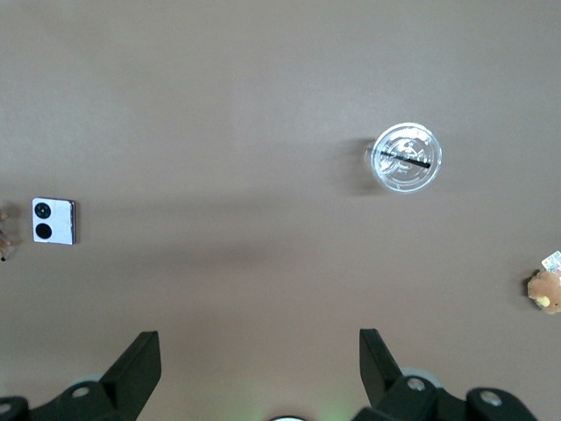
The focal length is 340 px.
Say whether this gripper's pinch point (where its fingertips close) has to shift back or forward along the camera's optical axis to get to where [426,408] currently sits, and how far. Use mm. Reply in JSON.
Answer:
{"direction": "back", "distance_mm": 70}

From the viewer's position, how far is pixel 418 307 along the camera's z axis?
2.151ft

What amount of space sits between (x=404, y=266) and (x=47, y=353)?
752 mm

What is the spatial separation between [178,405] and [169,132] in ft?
1.852

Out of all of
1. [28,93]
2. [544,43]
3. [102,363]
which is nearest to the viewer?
[544,43]

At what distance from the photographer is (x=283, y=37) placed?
576mm

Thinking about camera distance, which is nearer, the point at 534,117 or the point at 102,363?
the point at 534,117

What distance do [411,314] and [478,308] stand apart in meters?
0.128

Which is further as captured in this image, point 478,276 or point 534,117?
point 478,276

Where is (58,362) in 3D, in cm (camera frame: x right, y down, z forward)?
(-47.3, 31.8, 70.7)

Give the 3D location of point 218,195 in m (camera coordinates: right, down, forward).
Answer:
(-0.119, -0.031, 0.630)

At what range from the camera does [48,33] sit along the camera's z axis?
59.0 cm

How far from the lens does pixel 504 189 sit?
0.609m

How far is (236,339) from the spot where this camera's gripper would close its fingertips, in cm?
56.1

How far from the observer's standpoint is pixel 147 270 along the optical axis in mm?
662

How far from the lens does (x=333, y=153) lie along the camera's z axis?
23.97 inches

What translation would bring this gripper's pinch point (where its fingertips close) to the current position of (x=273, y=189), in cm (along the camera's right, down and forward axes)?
(-0.5, -10.2, 46.0)

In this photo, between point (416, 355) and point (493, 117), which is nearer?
point (493, 117)

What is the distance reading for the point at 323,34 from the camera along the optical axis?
1.881 ft

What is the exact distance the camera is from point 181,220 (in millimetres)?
641

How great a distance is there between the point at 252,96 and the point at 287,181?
164mm

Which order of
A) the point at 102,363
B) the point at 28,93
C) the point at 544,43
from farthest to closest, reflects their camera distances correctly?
the point at 102,363 → the point at 28,93 → the point at 544,43

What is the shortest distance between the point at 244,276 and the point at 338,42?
45.5 centimetres

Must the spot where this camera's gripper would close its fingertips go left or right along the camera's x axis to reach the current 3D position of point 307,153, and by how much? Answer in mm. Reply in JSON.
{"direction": "right", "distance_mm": 55}

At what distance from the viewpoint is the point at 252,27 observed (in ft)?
1.888

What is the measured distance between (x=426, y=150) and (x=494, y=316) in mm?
400

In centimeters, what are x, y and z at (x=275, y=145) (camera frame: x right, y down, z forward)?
(-1.3, -12.0, 61.0)
